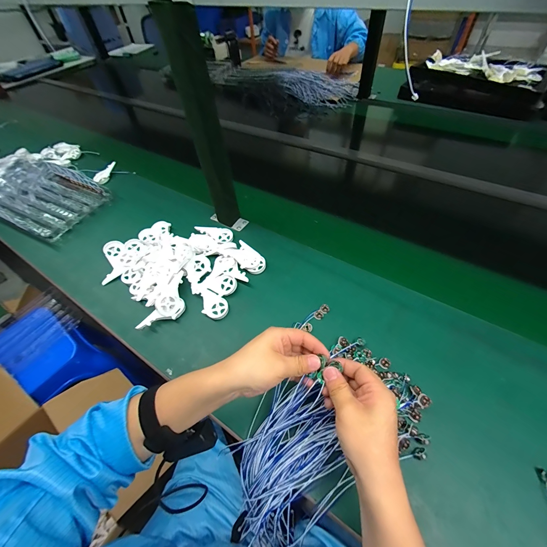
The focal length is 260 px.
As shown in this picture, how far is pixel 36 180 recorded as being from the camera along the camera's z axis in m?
0.814

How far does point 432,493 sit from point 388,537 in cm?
15.8

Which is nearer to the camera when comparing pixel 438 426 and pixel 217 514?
pixel 438 426

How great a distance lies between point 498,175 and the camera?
1.095m

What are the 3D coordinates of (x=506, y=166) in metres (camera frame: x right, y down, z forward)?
(0.953, -0.437, 1.063)

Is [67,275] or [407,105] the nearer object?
[67,275]

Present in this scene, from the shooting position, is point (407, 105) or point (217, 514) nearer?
point (217, 514)

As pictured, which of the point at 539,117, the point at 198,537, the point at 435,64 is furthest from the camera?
the point at 435,64

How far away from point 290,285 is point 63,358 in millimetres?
748

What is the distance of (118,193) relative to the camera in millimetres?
778

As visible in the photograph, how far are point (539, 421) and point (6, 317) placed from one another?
4.423 feet

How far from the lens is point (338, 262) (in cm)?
58.1

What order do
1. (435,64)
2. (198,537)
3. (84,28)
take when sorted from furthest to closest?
(84,28) > (435,64) > (198,537)

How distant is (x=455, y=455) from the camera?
0.352m

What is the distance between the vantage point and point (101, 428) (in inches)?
11.90

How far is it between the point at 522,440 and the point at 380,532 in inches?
11.24

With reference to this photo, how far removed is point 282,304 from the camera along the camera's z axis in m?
0.518

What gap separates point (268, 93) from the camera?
112.5cm

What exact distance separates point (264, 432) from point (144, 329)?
0.967 ft

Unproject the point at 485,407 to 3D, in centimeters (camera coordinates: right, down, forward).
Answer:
(31.0, 19.6, 37.9)

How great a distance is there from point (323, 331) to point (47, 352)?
842mm

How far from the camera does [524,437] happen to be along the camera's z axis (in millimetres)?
365

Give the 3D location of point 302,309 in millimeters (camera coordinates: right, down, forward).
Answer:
(57, 70, 511)
